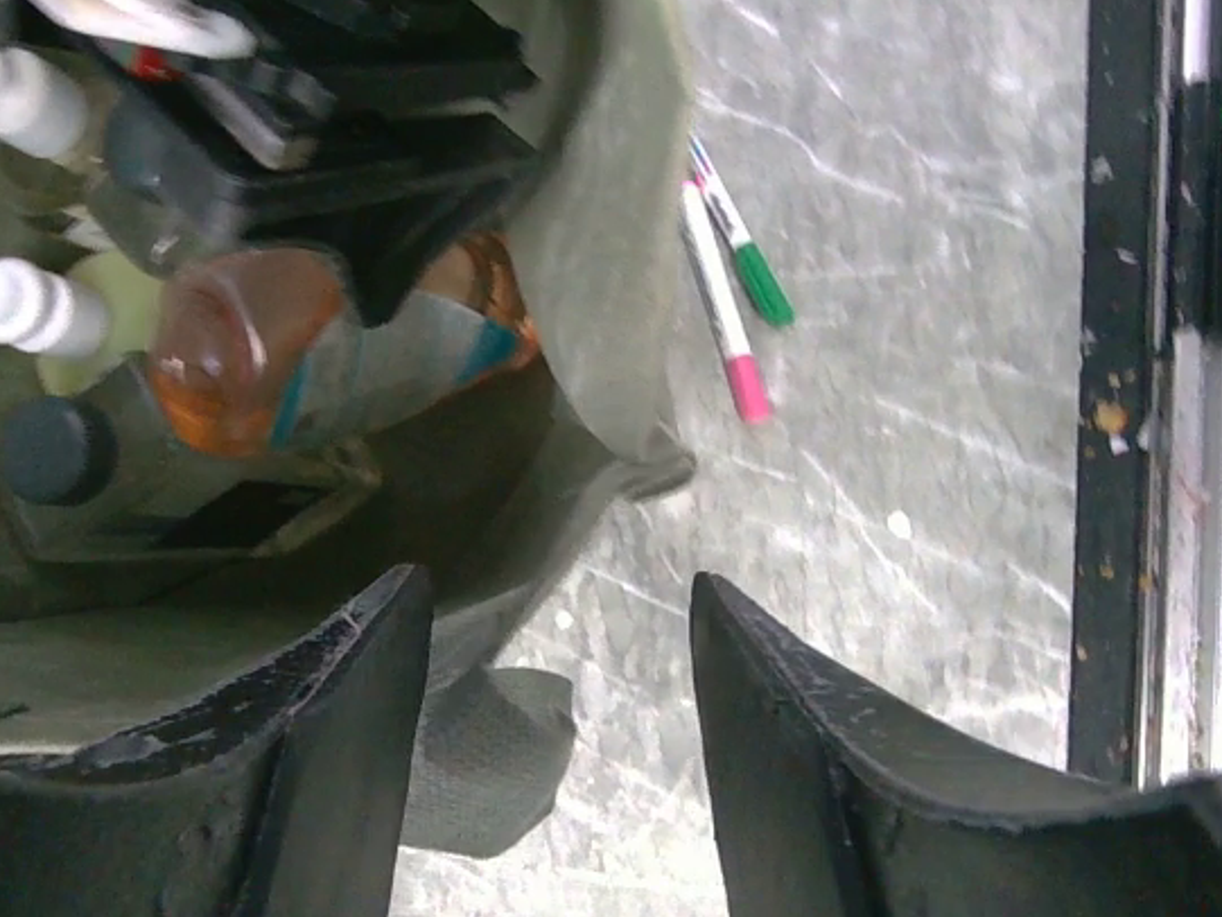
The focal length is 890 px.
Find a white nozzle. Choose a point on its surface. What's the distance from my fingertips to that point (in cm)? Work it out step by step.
Where the fingertips would meet: pixel (574, 587), depth: about 14.9 cm
White nozzle: pixel (19, 306), depth: about 30.6 cm
Forward = object depth - fingertip depth = 30.6 - 14.9 = 15.7 cm
Right of the fingertips: about -19.2 cm
Down from the fingertips: about -7.8 cm
Total distance = sqrt(forward^2 + right^2 + down^2) = sqrt(15.7^2 + (-19.2)^2 + (-7.8)^2) = 26.0 cm
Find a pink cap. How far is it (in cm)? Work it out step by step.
Location: (746, 389)
Edges: (737, 357), (758, 421)
Size in pixels = sqrt((758 - 737)^2 + (421 - 357)^2) = 67 px
Physical size: about 3.1 cm
Depth = focal length * physical size / size in pixels = 890 * 3.1 / 67 = 41.2 cm
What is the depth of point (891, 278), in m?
0.41
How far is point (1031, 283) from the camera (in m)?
0.39
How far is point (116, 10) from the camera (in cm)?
14.9
